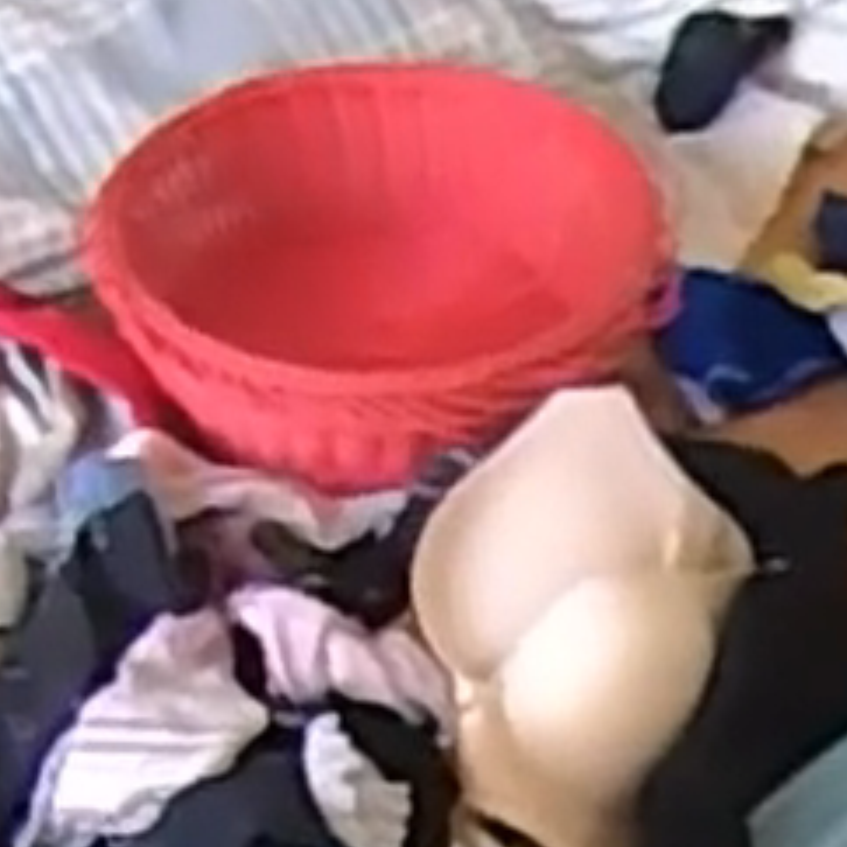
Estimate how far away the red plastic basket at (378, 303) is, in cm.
125.3
